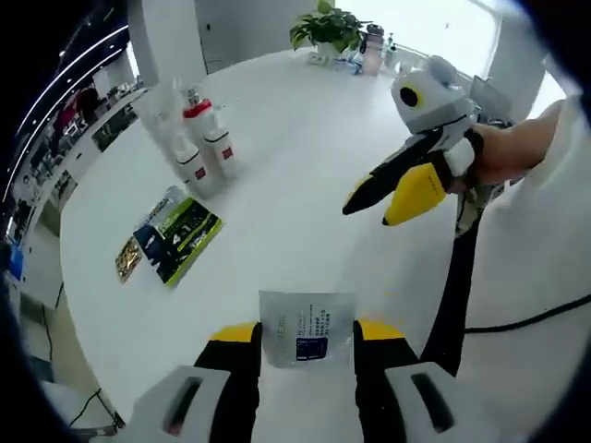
the spot at 268,267 / the spot at 171,291 distance (cm): 14
the spot at 171,291 distance from viewpoint (cm): 21
point-to-point distance the spot at 242,339–the spot at 258,257 (cm): 15
depth of the spot at 138,211 (cm): 27
